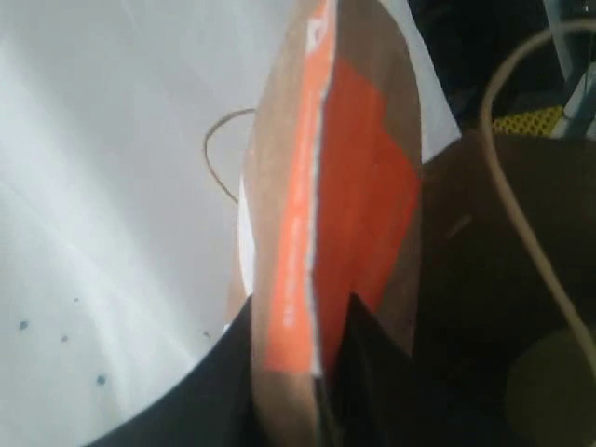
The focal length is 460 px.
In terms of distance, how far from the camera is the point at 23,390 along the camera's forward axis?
459 millimetres

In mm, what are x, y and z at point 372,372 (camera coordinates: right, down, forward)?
(13, 29, 79)

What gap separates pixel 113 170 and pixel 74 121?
59 millimetres

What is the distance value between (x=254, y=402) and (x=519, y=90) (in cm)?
330.9

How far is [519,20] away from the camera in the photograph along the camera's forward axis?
2.634 metres

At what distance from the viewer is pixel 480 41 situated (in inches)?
108.23

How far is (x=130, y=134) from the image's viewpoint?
1.582 ft

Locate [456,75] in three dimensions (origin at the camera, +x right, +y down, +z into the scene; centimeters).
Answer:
(99.3, -78.6, 285.9)

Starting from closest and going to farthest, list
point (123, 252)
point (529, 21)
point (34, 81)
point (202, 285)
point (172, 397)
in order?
point (172, 397)
point (34, 81)
point (123, 252)
point (202, 285)
point (529, 21)

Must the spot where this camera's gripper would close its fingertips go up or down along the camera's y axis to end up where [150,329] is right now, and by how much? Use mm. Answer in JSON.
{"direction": "down", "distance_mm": 108}

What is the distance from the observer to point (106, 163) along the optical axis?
1.530 ft

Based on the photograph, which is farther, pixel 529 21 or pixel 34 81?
pixel 529 21

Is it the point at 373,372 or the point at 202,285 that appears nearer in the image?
the point at 373,372

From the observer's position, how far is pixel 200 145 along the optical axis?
21.21 inches

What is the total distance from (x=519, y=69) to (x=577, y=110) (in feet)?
1.684

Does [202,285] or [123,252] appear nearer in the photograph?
[123,252]

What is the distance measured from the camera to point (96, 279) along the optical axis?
0.478 m

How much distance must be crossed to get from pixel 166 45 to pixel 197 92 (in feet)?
0.197

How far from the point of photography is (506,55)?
2.735m

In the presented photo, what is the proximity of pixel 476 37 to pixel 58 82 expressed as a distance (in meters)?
2.782

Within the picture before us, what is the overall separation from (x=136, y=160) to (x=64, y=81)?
0.099 m

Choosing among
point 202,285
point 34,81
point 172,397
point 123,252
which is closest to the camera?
point 172,397

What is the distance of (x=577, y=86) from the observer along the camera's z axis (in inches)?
107.60

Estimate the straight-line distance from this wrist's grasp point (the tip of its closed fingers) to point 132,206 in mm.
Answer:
406

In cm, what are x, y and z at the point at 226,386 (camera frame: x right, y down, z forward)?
(-1.1, 3.0, 7.5)

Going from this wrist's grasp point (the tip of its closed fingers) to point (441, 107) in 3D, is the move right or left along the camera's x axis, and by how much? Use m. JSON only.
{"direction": "right", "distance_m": 0.287}

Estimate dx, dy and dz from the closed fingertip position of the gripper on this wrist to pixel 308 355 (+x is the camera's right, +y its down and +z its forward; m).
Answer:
(0.000, -0.006, -0.041)
